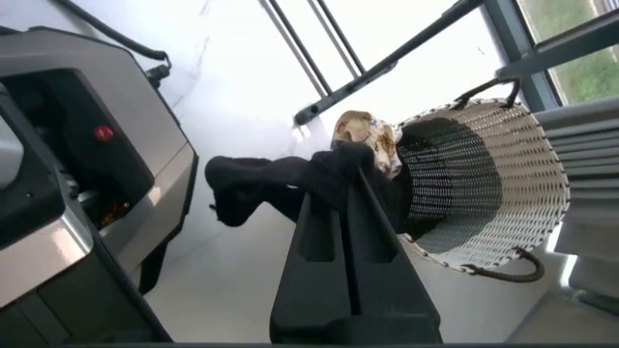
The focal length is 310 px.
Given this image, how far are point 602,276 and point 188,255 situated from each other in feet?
4.682

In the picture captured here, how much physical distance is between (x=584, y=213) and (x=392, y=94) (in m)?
0.772

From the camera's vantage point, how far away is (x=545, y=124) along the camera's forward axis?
1.059 metres

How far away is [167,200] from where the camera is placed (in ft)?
2.025

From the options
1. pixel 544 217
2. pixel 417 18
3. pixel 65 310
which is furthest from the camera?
pixel 417 18

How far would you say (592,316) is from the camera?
1.094m

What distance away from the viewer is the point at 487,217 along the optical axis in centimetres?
80.6

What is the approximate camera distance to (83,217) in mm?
367

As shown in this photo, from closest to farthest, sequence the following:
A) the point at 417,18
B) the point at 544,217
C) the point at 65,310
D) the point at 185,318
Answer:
the point at 65,310 → the point at 544,217 → the point at 185,318 → the point at 417,18

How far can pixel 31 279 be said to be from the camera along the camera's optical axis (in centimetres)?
32.5

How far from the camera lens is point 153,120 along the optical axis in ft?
1.981

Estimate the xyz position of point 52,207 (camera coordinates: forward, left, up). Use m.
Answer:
(0.345, 0.286, -0.037)

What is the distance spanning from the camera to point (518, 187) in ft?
2.551

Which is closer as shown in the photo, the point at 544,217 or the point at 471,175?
the point at 544,217

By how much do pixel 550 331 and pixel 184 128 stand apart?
142.8 cm

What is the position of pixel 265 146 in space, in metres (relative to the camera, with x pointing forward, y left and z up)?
(0.923, 0.126, 0.081)

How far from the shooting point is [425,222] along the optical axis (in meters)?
0.937

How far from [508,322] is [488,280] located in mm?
189

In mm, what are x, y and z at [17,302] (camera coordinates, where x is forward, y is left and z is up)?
(321, 303, -134)

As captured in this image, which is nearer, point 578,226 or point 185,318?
point 185,318

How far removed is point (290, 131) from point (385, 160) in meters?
0.476

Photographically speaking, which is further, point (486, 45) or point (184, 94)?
point (486, 45)

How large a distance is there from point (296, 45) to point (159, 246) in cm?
68.5
